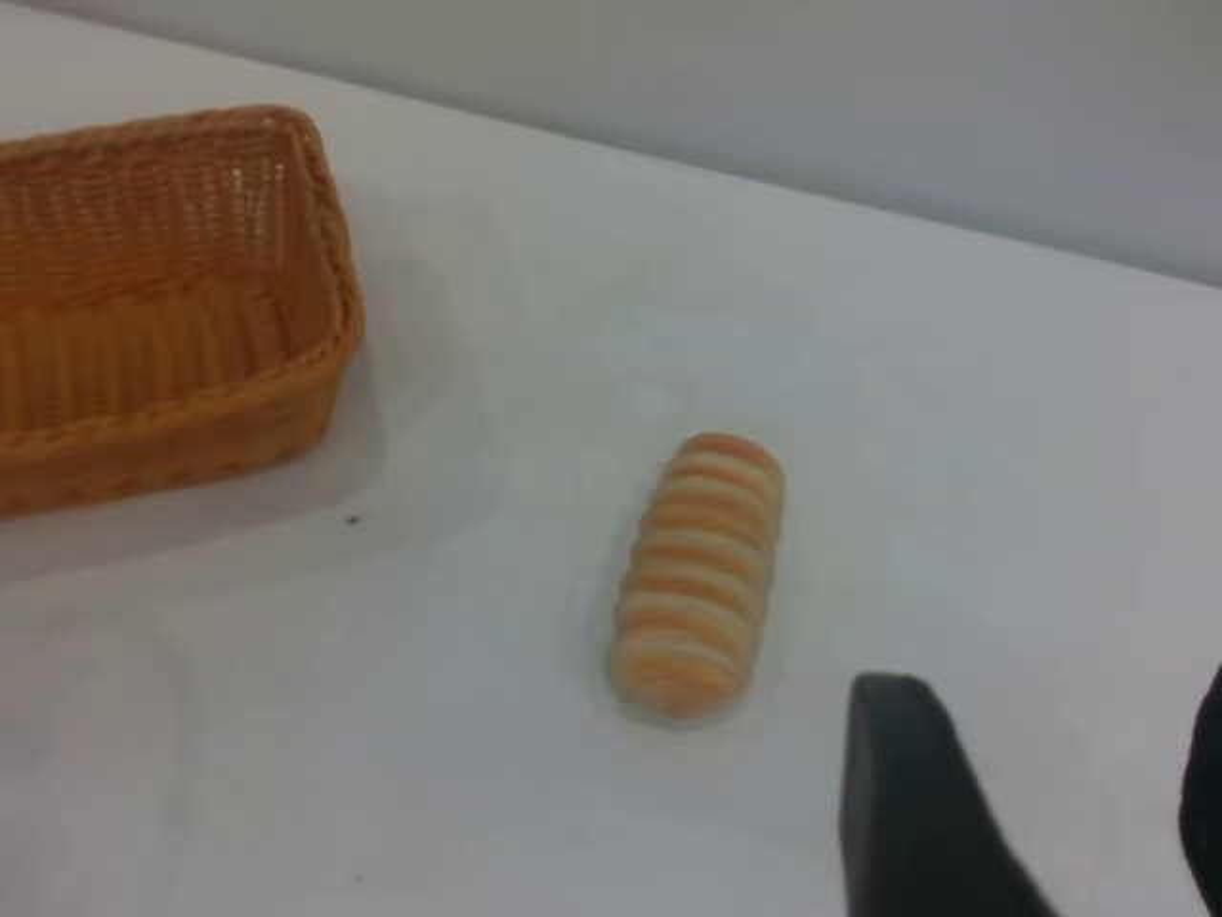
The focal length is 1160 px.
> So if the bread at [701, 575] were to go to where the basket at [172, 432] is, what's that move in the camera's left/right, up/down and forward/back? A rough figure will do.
Left 23 cm, then up 6 cm, then back 1 cm
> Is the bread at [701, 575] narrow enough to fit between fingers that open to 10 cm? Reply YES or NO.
YES
